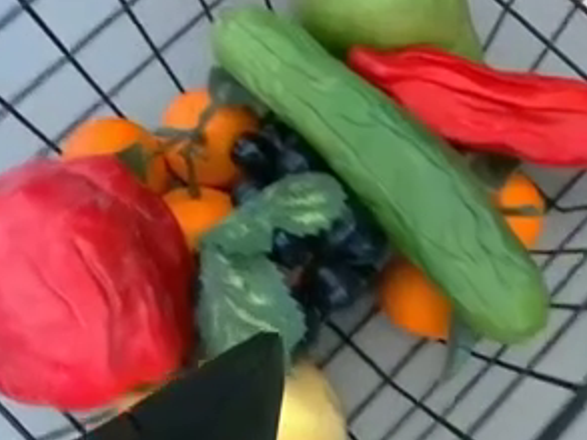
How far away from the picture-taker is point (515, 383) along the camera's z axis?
274 mm

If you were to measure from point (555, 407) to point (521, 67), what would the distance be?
0.552 feet

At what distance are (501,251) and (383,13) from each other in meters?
0.104

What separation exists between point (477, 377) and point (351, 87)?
136mm

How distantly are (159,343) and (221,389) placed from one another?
0.144m

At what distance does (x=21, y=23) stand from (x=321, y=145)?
0.177 m

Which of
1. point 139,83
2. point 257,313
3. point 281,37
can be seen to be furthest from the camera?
point 139,83

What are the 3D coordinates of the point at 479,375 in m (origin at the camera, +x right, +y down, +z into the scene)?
(0.082, 0.069, 0.275)

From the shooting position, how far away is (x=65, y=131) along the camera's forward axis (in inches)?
12.33

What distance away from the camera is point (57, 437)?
264 mm

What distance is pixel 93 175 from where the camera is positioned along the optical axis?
229 millimetres

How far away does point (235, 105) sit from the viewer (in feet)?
0.924

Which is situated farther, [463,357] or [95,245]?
[463,357]

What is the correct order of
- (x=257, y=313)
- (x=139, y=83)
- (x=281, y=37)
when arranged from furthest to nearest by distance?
(x=139, y=83) > (x=281, y=37) > (x=257, y=313)

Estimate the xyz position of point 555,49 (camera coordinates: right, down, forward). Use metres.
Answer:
(0.133, -0.087, 0.320)

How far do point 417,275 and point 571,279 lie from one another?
0.279 feet

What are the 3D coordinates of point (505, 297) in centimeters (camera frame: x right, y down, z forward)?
(7.1, 2.6, 20.8)

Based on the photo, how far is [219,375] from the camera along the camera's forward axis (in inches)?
3.54

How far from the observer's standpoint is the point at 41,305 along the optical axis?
209 millimetres

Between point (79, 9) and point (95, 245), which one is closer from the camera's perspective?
point (95, 245)

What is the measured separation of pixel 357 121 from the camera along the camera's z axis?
0.774 feet

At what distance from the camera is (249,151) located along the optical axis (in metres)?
0.267

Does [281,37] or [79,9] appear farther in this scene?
[79,9]
